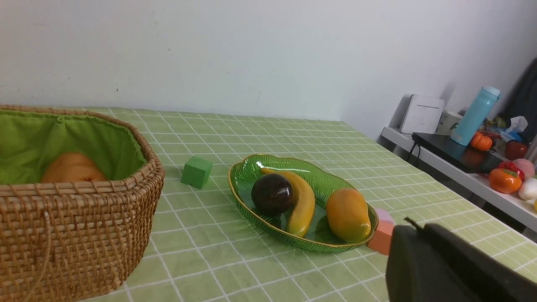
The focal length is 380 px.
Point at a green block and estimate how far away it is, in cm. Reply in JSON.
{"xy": [196, 171], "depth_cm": 59.2}
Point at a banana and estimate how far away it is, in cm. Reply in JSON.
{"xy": [301, 217], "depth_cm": 53.6}
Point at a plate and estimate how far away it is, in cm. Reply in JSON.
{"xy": [248, 174], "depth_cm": 67.5}
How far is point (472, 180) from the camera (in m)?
1.173
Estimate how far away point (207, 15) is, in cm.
81.2
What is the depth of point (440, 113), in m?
1.519
